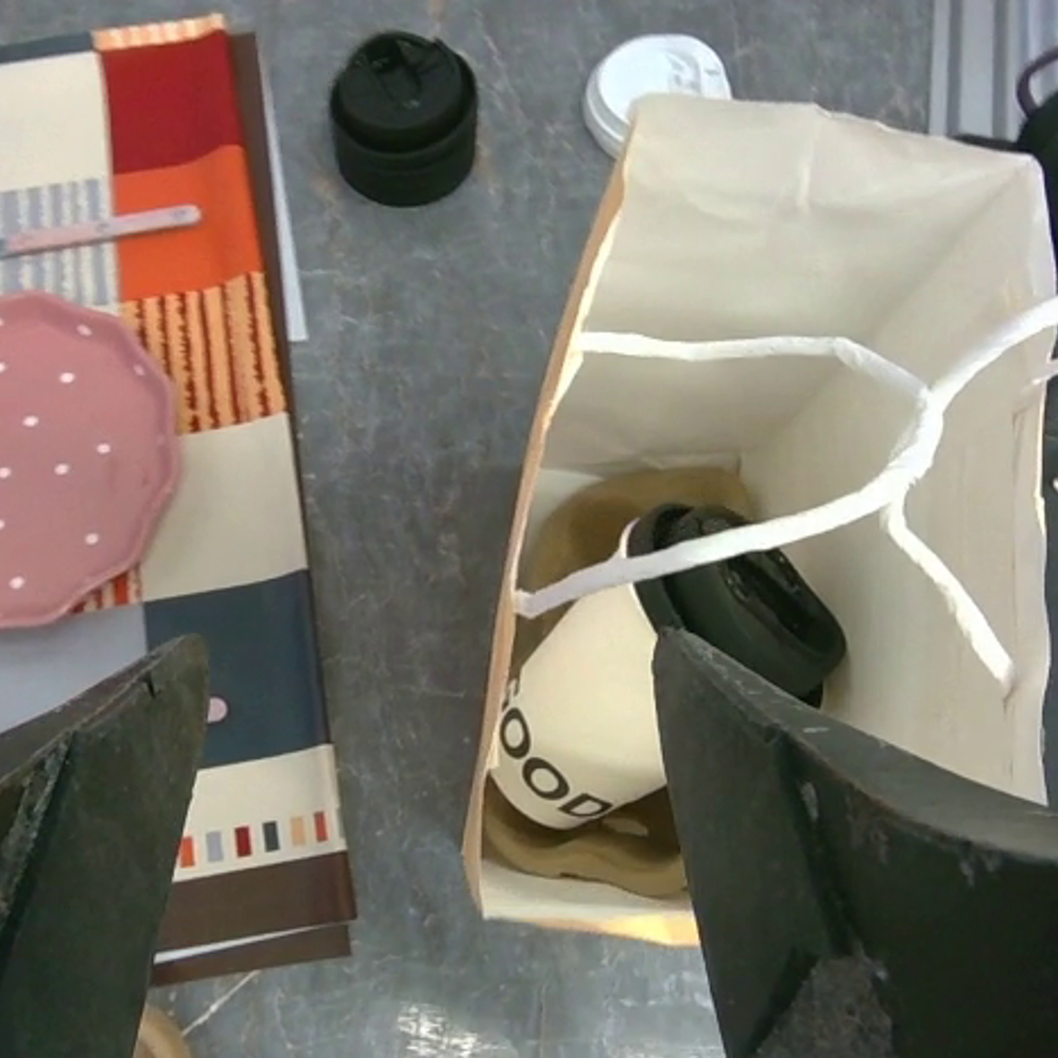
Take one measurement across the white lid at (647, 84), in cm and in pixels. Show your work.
Actual span ≈ 9.0 cm
Edge pixels: (583, 117), (713, 52)
Span in pixels = √((713 - 583)² + (117 - 52)²) = 145 px
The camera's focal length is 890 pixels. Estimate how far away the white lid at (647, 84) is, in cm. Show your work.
Depth = focal length × actual span / span in pixels = 890 × 9.0 / 145 = 55.2 cm
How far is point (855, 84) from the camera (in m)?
0.58
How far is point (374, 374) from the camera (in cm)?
51.3
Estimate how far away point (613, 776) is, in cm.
32.1
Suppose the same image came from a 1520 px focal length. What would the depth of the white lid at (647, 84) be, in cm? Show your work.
Depth = focal length × actual span / span in pixels = 1520 × 9.0 / 145 = 94.3 cm
